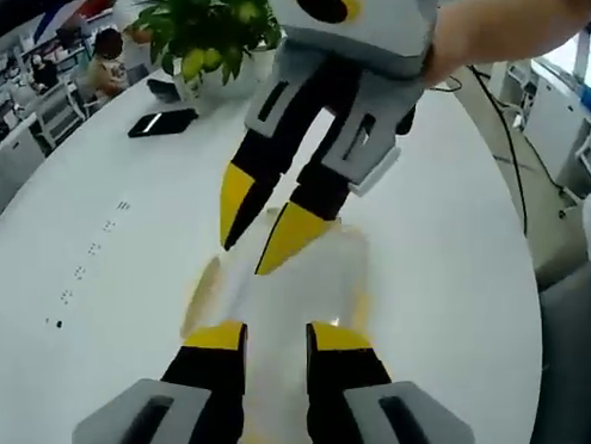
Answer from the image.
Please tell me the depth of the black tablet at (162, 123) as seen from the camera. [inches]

18.6

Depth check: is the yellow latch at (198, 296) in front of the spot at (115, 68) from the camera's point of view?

Yep

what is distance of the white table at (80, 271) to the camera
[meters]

0.254

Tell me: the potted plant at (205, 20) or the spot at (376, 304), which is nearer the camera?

spot at (376, 304)

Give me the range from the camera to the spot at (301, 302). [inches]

9.1

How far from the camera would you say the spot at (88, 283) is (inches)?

9.6

